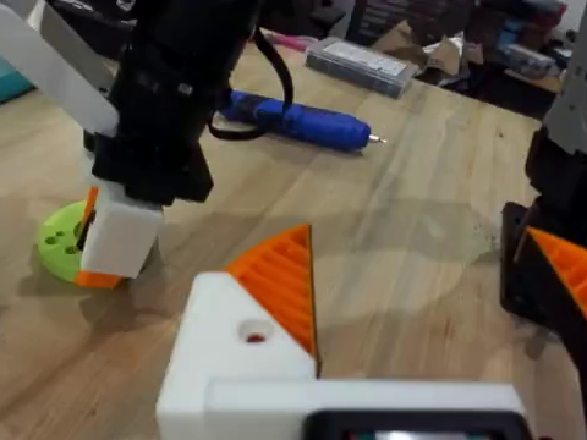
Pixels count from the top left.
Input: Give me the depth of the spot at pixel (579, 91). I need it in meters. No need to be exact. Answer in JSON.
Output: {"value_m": 0.35}
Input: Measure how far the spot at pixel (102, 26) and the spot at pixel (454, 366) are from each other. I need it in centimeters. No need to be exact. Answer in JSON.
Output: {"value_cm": 65}
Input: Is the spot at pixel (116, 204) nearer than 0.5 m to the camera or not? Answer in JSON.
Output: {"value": true}
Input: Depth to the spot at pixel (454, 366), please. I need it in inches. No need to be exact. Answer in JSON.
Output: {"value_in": 14}
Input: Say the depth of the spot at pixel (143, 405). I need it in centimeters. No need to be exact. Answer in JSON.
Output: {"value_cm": 28}
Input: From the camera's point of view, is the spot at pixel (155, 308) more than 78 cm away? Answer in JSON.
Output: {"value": false}
